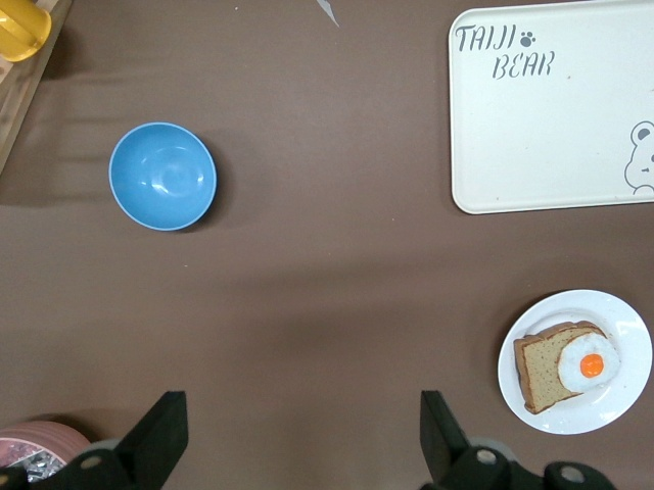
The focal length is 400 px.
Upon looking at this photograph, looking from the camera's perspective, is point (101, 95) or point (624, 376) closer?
point (101, 95)

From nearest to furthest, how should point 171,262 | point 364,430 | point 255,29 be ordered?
point 255,29
point 171,262
point 364,430

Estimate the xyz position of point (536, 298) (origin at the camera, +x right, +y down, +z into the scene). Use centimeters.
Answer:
(30.1, 7.1, 57.2)

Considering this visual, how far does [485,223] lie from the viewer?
55.5cm

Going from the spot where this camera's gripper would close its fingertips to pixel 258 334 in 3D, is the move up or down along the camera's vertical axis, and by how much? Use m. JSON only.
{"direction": "down", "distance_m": 0.062}

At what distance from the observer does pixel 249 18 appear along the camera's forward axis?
512mm

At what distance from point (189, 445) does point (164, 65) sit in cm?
55.3

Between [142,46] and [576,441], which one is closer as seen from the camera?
[142,46]

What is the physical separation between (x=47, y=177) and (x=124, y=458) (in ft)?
1.863

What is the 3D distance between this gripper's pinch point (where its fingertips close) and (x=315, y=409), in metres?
0.469

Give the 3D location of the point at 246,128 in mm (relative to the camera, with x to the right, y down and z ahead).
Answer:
(-113, -164, 533)

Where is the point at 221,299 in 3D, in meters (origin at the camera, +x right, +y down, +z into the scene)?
(-0.157, 0.072, 0.570)

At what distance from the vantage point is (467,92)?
0.526 m

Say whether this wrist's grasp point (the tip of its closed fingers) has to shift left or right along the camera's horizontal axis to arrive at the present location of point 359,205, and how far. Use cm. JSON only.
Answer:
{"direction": "right", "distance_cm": 5.0}

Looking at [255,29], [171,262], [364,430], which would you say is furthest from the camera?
[364,430]

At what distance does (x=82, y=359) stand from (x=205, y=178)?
1.098 ft

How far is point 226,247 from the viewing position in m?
0.559

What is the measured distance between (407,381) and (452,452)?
19.86 inches

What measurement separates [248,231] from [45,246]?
29.2cm

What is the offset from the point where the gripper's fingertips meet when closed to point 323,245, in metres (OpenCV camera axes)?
(0.001, -0.068, 0.394)

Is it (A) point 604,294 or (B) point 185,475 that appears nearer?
(A) point 604,294

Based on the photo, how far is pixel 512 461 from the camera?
103 mm

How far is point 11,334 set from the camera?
57.8 centimetres

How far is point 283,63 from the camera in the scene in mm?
521

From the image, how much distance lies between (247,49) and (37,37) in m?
0.239

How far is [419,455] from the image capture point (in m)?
0.609

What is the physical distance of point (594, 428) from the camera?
0.577m
